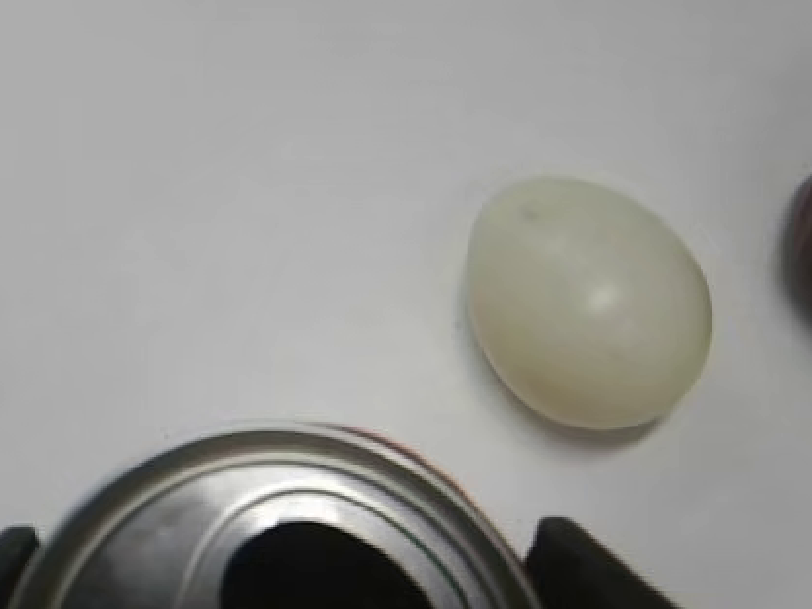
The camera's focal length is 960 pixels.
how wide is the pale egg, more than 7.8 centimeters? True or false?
False

